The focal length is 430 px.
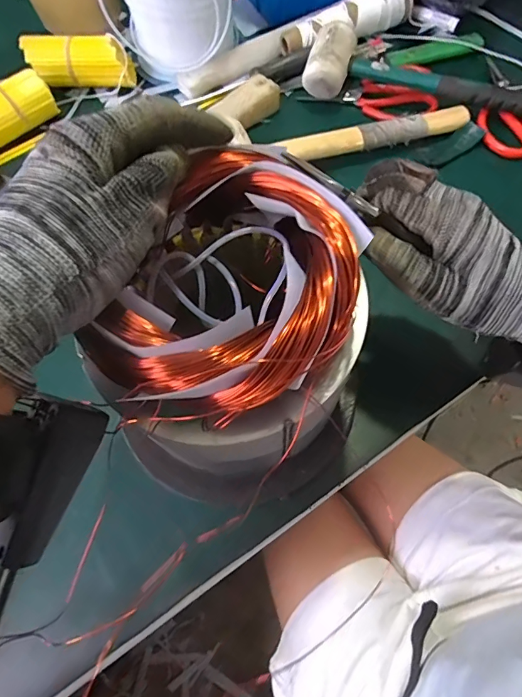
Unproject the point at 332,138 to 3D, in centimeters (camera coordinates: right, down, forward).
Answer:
(7.5, -21.9, 44.6)

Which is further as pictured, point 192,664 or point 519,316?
point 192,664

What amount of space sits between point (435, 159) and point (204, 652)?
38.32 inches

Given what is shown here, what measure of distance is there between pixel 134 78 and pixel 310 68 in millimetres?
227

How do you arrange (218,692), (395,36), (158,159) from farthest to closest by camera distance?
(218,692)
(395,36)
(158,159)

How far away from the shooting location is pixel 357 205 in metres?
0.254

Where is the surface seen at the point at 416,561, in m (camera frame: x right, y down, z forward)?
(0.170, 0.232, 0.466)

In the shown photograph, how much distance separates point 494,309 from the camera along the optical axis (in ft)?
0.804

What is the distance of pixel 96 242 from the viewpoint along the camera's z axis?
0.531 feet

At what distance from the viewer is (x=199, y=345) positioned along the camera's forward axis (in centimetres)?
17.6

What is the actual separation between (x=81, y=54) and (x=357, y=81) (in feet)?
1.086

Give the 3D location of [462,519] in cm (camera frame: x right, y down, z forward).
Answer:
(21.4, 18.2, 45.4)

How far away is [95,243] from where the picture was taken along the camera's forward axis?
0.162m

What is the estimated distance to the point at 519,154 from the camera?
0.453 meters

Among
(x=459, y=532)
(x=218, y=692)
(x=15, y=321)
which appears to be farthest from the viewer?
(x=218, y=692)

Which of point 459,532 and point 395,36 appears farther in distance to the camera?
point 395,36

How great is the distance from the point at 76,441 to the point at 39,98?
0.483m

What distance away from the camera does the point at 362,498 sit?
0.538 meters

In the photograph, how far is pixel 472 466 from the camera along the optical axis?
1034 mm

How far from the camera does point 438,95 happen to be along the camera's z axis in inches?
18.83

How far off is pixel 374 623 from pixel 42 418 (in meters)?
0.387

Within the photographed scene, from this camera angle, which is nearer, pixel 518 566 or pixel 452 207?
pixel 452 207

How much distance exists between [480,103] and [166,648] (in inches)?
41.80
